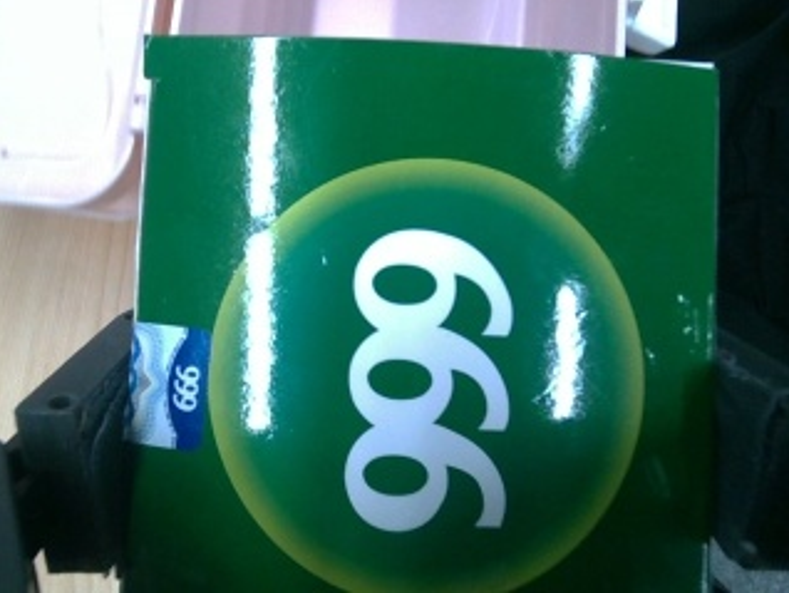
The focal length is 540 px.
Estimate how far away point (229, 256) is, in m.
0.071
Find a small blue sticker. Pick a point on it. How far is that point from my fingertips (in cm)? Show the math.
Where the fingertips would meet: at (388, 331), depth ≈ 11.4 cm
Small blue sticker: at (164, 415), depth ≈ 7.1 cm
Forward = object depth − fingertip depth = 7.1 − 11.4 = -4.3 cm
Right of the fingertips ≈ -3.3 cm
Down from the fingertips ≈ 0.8 cm
Total distance = √(forward² + right² + down²) = √((-4.3)² + (-3.3)² + 0.8²) = 5.5 cm
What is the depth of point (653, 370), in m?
0.071
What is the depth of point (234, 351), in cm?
7.1
